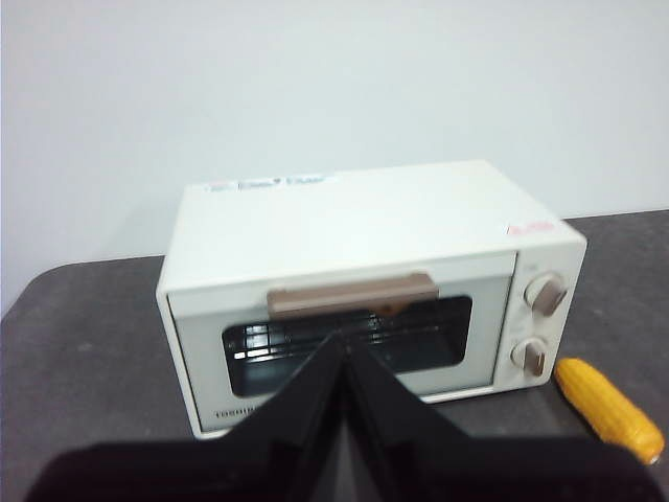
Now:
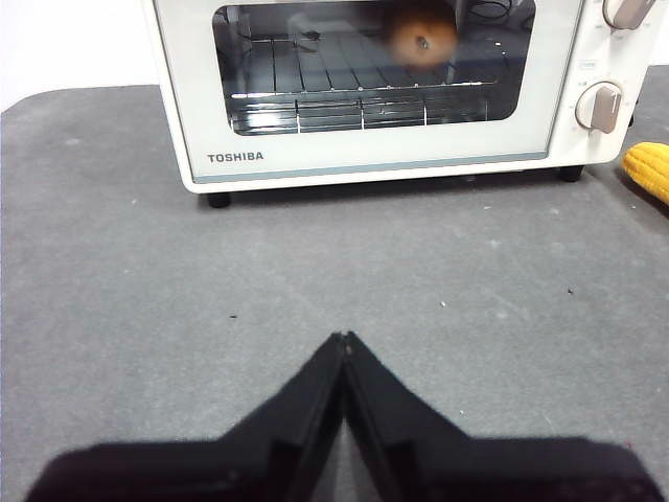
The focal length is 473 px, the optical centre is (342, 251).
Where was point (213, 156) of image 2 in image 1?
[220, 413]
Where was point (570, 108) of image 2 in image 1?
[506, 355]
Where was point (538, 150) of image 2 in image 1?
[485, 381]
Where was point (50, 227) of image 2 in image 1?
hidden
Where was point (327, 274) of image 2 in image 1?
out of view
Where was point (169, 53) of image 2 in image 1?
[187, 354]
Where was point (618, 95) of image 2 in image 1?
[542, 354]
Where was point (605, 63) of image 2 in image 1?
[530, 327]
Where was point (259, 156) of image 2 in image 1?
hidden
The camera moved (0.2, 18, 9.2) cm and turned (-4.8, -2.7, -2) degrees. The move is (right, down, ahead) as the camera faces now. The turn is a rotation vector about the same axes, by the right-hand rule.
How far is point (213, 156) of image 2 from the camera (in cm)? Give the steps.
Match in image 1: (220, 413)
Lens distortion: small
Without the rotation = (220, 413) rotated by (4.8, 2.7, 2) degrees = (241, 365)
Disparity in y = 365 - 156 = 209 px
Pixels from centre = 365 - 251 = 114 px
Depth = (focal length · move down - pixels from centre · move ahead) / disparity = (473 · 18 - 114 · 9.2) / 209 = (8514 - 1048.8) / 209 = 7465.2 / 209 = 35.7 cm
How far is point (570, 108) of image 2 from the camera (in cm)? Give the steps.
Match in image 1: (506, 355)
Lens distortion: small
Without the rotation = (506, 355) rotated by (4.8, 2.7, 2) degrees = (526, 322)
Disparity in y = 322 - 108 = 214 px
Pixels from centre = 322 - 251 = 71 px
Depth = (focal length · move down - pixels from centre · move ahead) / disparity = (473 · 18 - 71 · 9.2) / 214 = (8514 - 653.2) / 214 = 7860.8 / 214 = 36.7 cm
